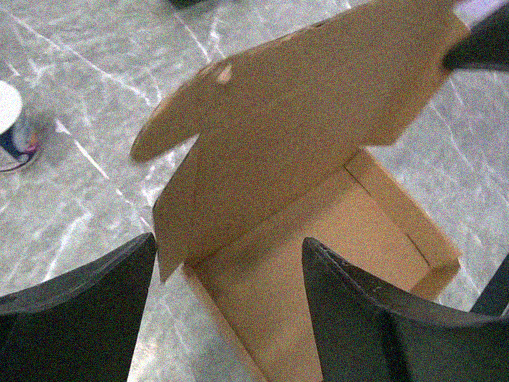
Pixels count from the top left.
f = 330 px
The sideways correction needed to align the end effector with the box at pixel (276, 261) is 3.5 centimeters right.
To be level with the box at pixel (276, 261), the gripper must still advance 6.3 centimeters.
